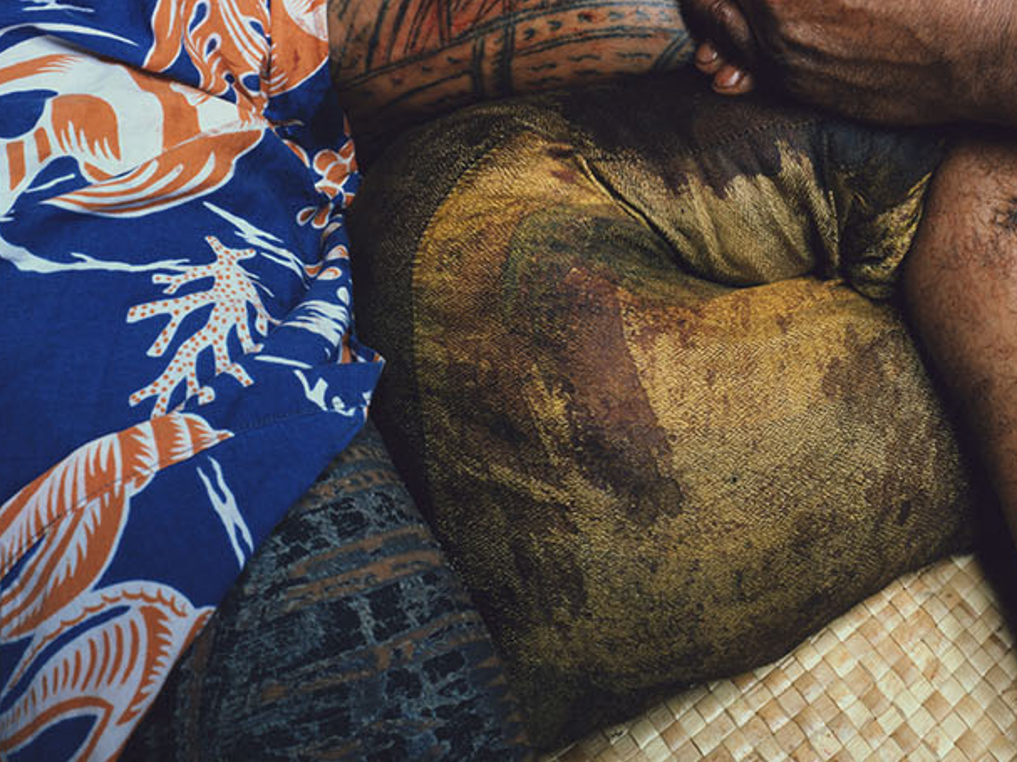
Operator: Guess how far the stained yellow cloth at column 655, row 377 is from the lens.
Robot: 63.6 cm.
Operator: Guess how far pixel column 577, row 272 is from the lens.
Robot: 64.6 cm.
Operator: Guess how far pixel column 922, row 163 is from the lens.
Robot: 69.6 cm.
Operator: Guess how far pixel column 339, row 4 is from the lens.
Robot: 72.4 cm.
